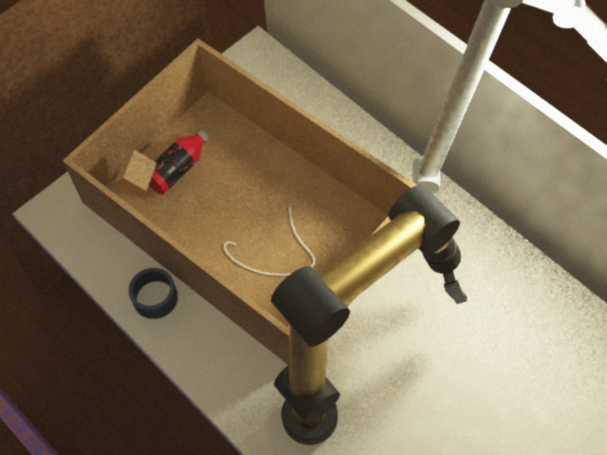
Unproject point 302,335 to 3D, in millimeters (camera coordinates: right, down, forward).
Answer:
(-2, 156, 1432)

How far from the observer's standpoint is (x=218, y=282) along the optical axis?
6.070ft

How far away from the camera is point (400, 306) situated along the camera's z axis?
1989mm

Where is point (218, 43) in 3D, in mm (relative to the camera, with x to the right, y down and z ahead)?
(-284, -616, 3294)

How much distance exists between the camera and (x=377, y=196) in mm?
2058

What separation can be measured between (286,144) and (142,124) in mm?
317

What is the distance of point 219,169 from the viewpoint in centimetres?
216.0

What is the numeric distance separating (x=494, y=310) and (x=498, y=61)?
4.744 feet

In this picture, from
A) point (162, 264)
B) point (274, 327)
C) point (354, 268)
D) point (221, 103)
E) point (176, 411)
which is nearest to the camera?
point (354, 268)

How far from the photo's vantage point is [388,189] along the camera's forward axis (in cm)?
199.7

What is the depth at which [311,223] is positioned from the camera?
2086 millimetres

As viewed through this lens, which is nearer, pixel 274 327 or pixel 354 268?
pixel 354 268

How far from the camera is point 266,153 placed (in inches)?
85.66

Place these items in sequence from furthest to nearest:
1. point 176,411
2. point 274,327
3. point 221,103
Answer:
point 176,411 → point 221,103 → point 274,327

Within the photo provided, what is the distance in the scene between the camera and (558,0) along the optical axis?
1.593m

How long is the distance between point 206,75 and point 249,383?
71.3cm

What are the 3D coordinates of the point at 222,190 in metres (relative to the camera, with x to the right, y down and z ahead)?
(-0.176, -0.081, 2.134)

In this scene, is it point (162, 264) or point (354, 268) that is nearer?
point (354, 268)

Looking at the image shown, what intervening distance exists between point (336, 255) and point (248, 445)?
1.427ft

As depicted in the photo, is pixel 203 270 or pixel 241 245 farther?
pixel 241 245

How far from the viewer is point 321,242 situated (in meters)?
2.063

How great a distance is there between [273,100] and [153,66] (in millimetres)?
607

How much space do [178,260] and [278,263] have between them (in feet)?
0.735
